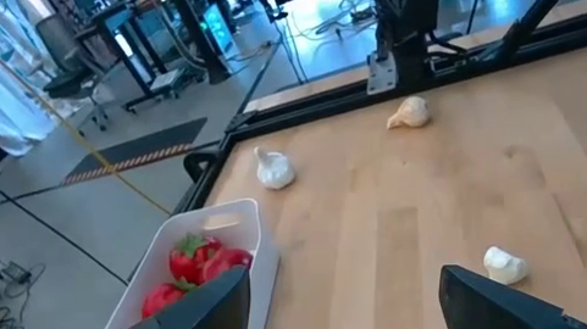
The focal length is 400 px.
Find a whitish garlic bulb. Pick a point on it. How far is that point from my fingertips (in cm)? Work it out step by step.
Where the fingertips would meet: pixel (349, 288), depth: about 11.0 cm
Whitish garlic bulb: pixel (276, 174), depth: about 59.8 cm
Ahead = object depth - fingertip depth = 59.8 - 11.0 = 48.8 cm
Right of the fingertips: about -6.6 cm
Down from the fingertips: about -8.6 cm
Total distance = sqrt(ahead^2 + right^2 + down^2) = sqrt(48.8^2 + (-6.6)^2 + (-8.6)^2) = 50.0 cm
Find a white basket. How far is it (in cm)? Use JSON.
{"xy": [243, 234], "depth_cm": 49.5}
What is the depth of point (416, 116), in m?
0.58
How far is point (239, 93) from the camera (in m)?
3.75
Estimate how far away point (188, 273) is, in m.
0.45
